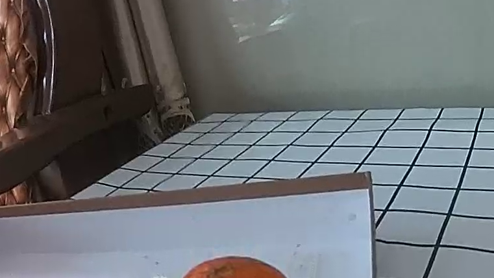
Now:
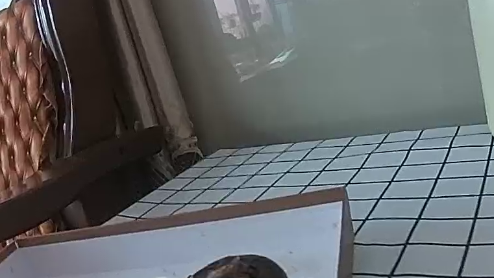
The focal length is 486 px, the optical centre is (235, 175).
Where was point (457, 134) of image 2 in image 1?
[483, 117]
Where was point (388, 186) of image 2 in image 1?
[409, 170]
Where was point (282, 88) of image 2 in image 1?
[287, 51]
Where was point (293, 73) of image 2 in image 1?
[300, 35]
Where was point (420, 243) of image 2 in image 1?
[453, 246]
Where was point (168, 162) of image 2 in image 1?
[156, 125]
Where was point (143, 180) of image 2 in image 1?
[128, 143]
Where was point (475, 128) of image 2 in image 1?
out of view
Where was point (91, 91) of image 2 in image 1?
[77, 43]
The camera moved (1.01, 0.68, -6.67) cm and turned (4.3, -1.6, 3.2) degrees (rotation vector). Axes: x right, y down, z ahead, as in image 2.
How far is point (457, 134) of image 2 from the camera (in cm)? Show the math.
Same point in image 1: (483, 117)
Lens distortion: too large to triangulate
Depth by eye ≈ 52.2 cm
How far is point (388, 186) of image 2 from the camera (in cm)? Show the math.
Same point in image 1: (409, 170)
Lens distortion: too large to triangulate
Depth by eye ≈ 45.0 cm
